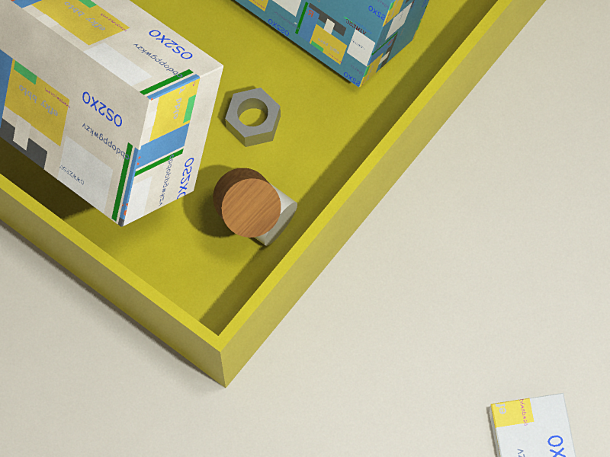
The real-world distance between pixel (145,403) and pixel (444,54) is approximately one foot.
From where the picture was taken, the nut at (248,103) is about six feet away.
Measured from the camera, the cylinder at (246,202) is five feet away.
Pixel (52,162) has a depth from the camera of five feet.
